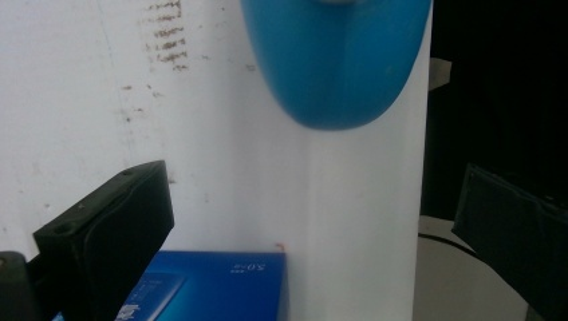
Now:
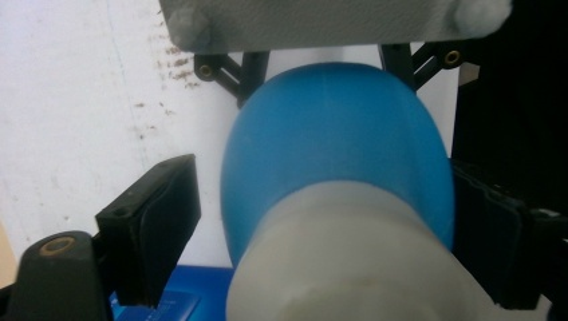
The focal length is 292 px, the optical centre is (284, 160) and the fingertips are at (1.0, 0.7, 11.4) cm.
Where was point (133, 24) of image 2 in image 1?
[122, 8]
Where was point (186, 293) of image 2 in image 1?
[172, 274]
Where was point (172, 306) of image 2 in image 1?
[158, 286]
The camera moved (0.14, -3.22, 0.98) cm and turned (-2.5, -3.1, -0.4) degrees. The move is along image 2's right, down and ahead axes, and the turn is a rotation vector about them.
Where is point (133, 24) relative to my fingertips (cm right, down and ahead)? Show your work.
In image 1: (122, 8)
Lens distortion: small
Corrected for the turn = (122, 8) rotated by (2.5, 3.1, 0.4) degrees = (140, -5)
Disparity in y = -5 - 24 = -29 px
Pixels from centre = -5 - 160 = -165 px
Depth = (focal length × move down - pixels from centre × move ahead) / disparity = (292 × (-3.22) - (-165) × 0.98) / (-29) = (-940.24 - (-161.7)) / (-29) = -778.54 / (-29) = 26.8 cm
Right of the camera ≈ -14.0 cm
Down from the camera ≈ -12.7 cm
From the fingertips = (right, down, depth) - fingertips = (-14.0, -12.7, 26.8) - (1.0, 0.7, 11.4) = (-15.0, -13.4, 15.4) cm
Would the fingertips close on that exact spot? no
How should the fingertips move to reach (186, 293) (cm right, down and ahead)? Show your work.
In image 1: (172, 274)
Lens distortion: small
Corrected for the turn = (172, 274) rotated by (2.5, 3.1, 0.4) degrees = (191, 257)
Disparity in y = 257 - 293 = -36 px
Pixels from centre = 257 - 160 = 97 px
Depth = (focal length × move down - pixels from centre × move ahead) / disparity = (292 × (-3.22) - 97 × 0.98) / (-36) = (-940.24 - 95.06) / (-36) = -1035.3 / (-36) = 28.8 cm
Right of the camera = (x - centre x) × depth / focal length = (186 - 284) × 28.8 / 292 = -9.7 cm
Down from the camera = (y - centre y) × depth / focal length = (293 - 160) × 28.8 / 292 = 13.1 cm
From the fingertips = (right, down, depth) - fingertips = (-9.7, 13.1, 28.8) - (1.0, 0.7, 11.4) = (-10.7, 12.4, 17.4) cm
Would the fingertips close on that exact spot? no
